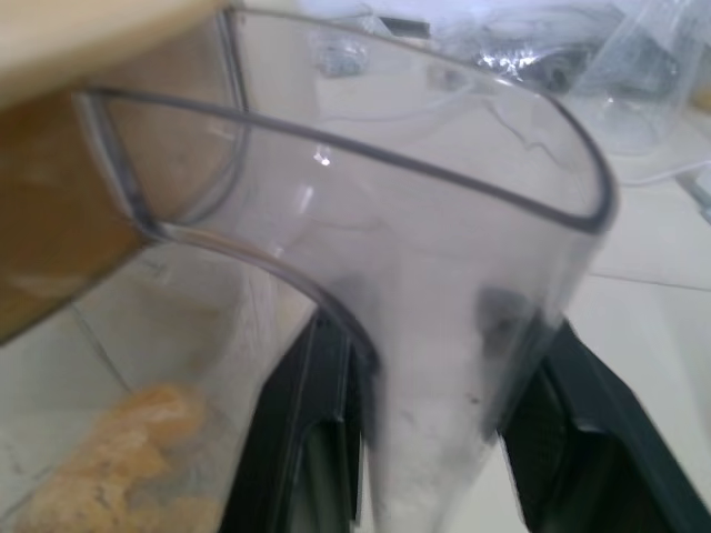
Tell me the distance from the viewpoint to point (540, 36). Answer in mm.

About 417 mm.

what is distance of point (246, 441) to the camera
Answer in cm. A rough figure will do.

About 6 cm.

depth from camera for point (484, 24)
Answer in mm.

About 468 mm.

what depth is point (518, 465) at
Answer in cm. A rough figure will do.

About 7 cm.

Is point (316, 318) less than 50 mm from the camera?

No.

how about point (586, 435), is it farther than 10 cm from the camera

No.

